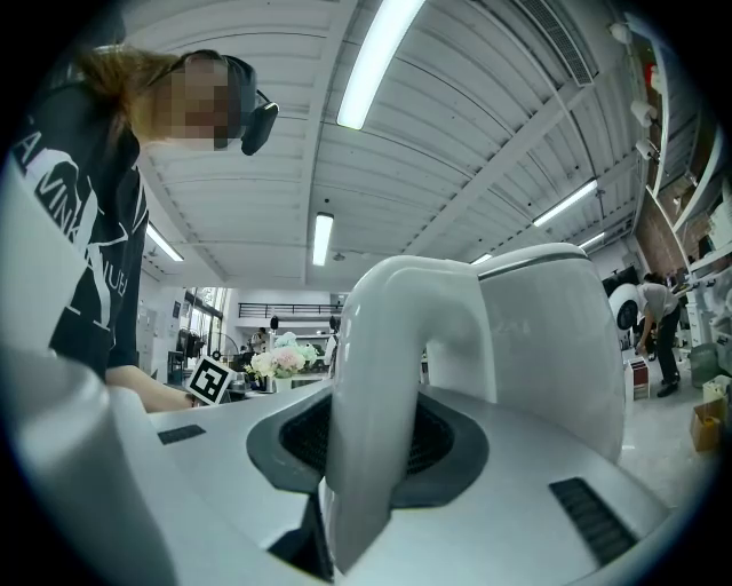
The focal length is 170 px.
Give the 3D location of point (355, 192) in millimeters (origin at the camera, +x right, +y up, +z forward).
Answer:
(-171, 1307, 2045)

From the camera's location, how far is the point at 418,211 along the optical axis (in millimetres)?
2425

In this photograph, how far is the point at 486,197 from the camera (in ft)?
6.89

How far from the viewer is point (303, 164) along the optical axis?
1443mm

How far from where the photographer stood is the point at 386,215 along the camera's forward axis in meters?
2.49

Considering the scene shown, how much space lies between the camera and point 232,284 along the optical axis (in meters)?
3.59

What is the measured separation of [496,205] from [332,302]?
14.413 feet

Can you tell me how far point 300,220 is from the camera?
221.5 centimetres

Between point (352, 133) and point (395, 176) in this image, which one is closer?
point (352, 133)

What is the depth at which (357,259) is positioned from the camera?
3640mm

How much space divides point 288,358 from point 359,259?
3.30 m

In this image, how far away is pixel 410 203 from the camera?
2266 mm

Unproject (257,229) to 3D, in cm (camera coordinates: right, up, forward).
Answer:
(-177.8, 103.1, 240.3)

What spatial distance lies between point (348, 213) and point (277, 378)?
238.8cm

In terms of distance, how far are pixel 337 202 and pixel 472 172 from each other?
1824mm

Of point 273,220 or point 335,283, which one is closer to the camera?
point 273,220

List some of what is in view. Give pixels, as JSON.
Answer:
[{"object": "handle", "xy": [376, 411]}]

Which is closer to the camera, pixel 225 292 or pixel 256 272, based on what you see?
pixel 256 272
